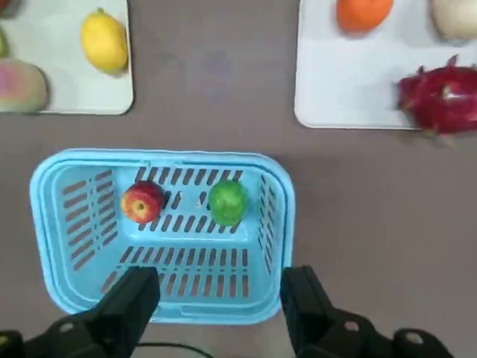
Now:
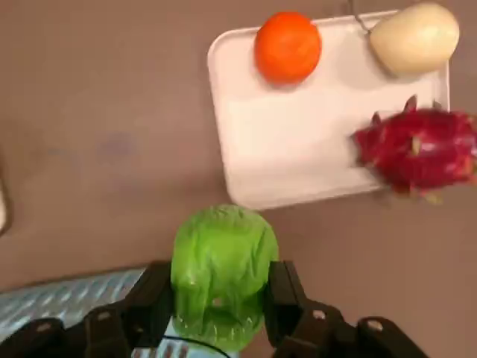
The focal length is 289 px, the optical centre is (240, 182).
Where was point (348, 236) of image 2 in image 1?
[376, 163]
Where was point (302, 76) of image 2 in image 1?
[370, 27]
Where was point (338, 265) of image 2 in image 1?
[363, 184]
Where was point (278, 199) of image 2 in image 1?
[329, 123]
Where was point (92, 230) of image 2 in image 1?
[189, 121]
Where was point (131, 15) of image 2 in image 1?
out of view
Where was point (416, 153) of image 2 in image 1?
[445, 99]
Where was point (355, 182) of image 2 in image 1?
[391, 121]
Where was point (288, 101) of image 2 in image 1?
[354, 46]
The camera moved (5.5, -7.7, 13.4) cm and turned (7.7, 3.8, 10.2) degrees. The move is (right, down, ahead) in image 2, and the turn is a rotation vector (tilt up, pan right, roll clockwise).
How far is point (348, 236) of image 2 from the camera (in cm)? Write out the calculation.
In image 1: (376, 163)
Lens distortion: small
Without the rotation = (376, 163) rotated by (-7.7, -3.8, -10.2) degrees = (351, 180)
Shift in y = 180 - 236 = -56 px
Pixels from centre = 180 - 182 = -2 px
Depth = (focal length × move down - pixels from centre × move ahead) / shift = (289 × (-7.7) - (-2) × 13.4) / (-56) = (-2225.3 - (-26.8)) / (-56) = -2198.5 / (-56) = 39.3 cm
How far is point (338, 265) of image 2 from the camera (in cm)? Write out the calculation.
In image 1: (363, 184)
Lens distortion: small
Without the rotation = (363, 184) rotated by (-7.7, -3.8, -10.2) degrees = (343, 203)
Shift in y = 203 - 265 = -62 px
Pixels from centre = 203 - 182 = 21 px
Depth = (focal length × move down - pixels from centre × move ahead) / shift = (289 × (-7.7) - 21 × 13.4) / (-62) = (-2225.3 - 281.4) / (-62) = -2506.7 / (-62) = 40.4 cm
